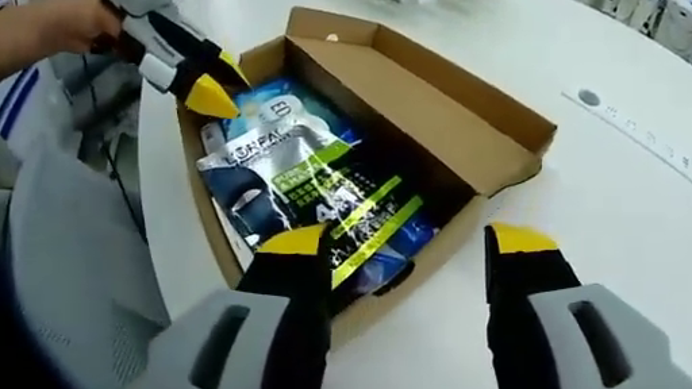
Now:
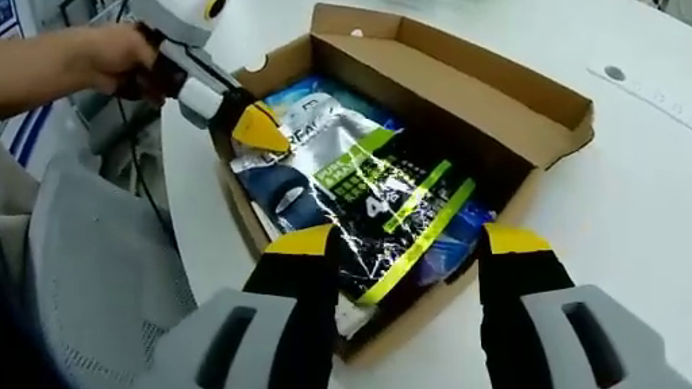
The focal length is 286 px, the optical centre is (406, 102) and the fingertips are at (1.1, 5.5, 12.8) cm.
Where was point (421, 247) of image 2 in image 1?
[363, 255]
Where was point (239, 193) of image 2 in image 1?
[201, 188]
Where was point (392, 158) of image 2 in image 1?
[346, 170]
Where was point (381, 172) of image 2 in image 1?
[334, 182]
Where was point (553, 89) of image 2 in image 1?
[519, 111]
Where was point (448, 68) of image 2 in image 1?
[418, 80]
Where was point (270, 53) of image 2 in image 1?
[245, 52]
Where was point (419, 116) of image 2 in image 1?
[378, 129]
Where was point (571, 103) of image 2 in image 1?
[535, 126]
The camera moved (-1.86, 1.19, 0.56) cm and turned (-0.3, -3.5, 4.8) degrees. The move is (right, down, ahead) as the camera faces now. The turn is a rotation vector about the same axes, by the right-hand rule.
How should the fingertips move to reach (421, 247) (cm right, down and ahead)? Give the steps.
Same point in image 1: (363, 255)
Lens distortion: too large to triangulate
Estimated depth ≈ 15.0 cm
Right of the camera ≈ 0.8 cm
Down from the camera ≈ 8.4 cm
Offset = (right, down, depth) - fingertips = (0.8, 8.4, 15.0) - (1.1, 5.5, 12.8) = (-0.3, 2.9, 2.2) cm
Between the fingers? no
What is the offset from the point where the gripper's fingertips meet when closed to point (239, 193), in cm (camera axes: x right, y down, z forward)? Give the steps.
Same point in image 1: (201, 188)
Lens distortion: too large to triangulate
Estimated depth ≈ 17.5 cm
Right of the camera ≈ -12.2 cm
Down from the camera ≈ 6.7 cm
Offset = (right, down, depth) - fingertips = (-12.2, 6.7, 17.5) - (1.1, 5.5, 12.8) = (-13.3, 1.2, 4.7) cm
Between the fingers? no
